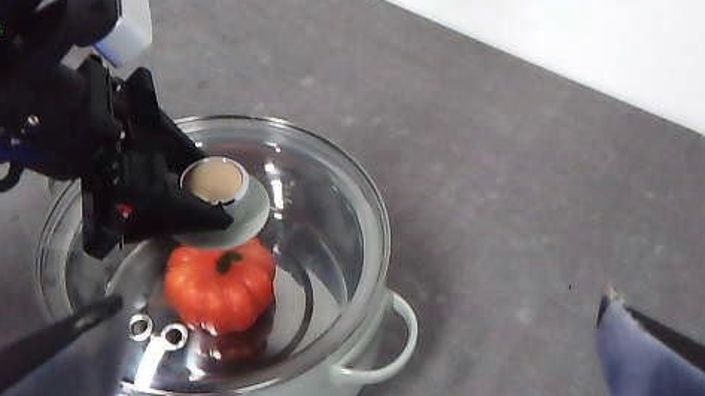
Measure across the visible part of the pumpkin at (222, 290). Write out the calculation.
Real size ≈ 7.6 cm
Opposite edges: (166, 296), (273, 286)
Apparent size = √((273 − 166)² + (296 − 286)²) = 107 px
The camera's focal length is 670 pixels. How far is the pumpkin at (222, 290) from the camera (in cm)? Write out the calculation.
Distance = focal length × real size / apparent size = 670 × 7.6 / 107 = 47.6 cm
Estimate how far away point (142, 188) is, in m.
0.379
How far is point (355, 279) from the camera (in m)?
0.501
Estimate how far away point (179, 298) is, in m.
0.478
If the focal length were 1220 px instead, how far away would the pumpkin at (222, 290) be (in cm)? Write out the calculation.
Distance = focal length × real size / apparent size = 1220 × 7.6 / 107 = 86.7 cm
